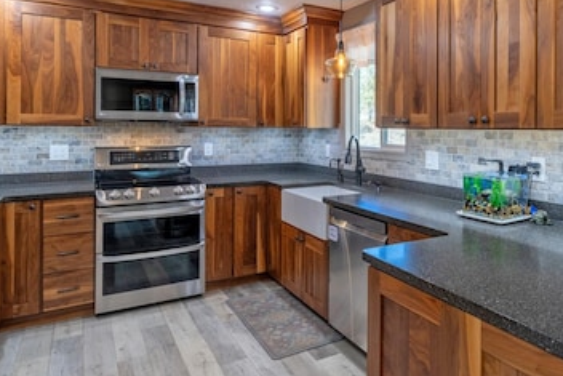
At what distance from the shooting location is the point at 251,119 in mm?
4214

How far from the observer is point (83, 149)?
402 centimetres

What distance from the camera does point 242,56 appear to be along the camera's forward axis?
412cm

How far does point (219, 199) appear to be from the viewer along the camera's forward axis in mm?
3914

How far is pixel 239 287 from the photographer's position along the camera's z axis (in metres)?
4.06

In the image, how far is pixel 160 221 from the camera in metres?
3.70

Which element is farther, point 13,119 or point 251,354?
point 13,119

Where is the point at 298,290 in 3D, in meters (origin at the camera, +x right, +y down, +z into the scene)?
(0.15, 0.75, 3.56)

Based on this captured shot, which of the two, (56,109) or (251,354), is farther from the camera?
(56,109)

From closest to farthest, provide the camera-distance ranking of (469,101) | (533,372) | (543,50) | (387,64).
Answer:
(533,372) < (543,50) < (469,101) < (387,64)

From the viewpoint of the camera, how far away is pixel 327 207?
2982 millimetres

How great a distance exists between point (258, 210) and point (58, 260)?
1.44 meters

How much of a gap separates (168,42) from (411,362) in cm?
323

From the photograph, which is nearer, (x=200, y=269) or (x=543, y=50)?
(x=543, y=50)

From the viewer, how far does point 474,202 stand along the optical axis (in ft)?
7.09

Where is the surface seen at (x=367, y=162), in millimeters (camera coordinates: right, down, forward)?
(698, -209, 3602)

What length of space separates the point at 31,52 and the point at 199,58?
3.83 feet

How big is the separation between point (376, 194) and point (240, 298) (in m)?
1.46

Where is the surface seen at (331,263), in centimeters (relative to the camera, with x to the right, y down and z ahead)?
(34, 48, 301)

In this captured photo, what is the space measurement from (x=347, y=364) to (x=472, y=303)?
173 centimetres

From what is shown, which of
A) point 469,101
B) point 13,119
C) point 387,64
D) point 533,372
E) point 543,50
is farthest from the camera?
point 13,119

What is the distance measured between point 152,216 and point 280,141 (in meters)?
1.57

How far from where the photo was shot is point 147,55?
12.4ft
